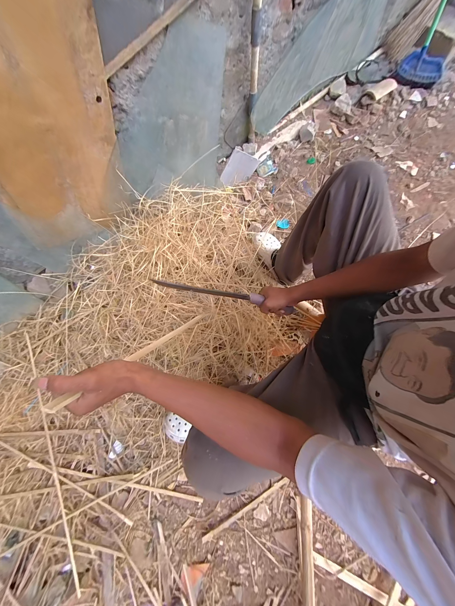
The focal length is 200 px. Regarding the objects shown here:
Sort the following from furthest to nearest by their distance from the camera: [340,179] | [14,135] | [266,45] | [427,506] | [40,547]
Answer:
[266,45] → [40,547] → [14,135] → [340,179] → [427,506]

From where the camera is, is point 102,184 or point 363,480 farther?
point 102,184

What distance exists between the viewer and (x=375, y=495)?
0.192 m

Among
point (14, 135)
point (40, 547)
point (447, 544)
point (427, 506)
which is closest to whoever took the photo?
point (447, 544)

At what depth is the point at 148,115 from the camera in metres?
0.697

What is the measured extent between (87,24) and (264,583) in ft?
5.065

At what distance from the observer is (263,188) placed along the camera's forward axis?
989mm

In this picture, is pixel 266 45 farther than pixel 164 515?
Yes

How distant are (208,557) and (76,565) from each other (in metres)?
0.387

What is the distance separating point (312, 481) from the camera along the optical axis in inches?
8.86

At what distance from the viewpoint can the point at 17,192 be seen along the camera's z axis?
628 mm

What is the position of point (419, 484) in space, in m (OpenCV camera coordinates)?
(0.194, 0.183, 0.206)

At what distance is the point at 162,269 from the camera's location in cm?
77.3

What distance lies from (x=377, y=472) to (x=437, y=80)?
1831 millimetres

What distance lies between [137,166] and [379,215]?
2.793 feet

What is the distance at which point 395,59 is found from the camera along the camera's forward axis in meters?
1.054

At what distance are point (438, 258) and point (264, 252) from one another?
53.8cm

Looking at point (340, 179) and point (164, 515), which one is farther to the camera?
point (164, 515)

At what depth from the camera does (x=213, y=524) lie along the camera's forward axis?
25.18 inches

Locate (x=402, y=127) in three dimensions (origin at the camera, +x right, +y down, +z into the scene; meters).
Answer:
(0.892, -0.896, 1.041)

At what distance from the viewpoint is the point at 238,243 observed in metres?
0.788

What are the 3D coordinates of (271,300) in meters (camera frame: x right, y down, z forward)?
(0.114, -0.007, 0.527)

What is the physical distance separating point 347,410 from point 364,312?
193 millimetres
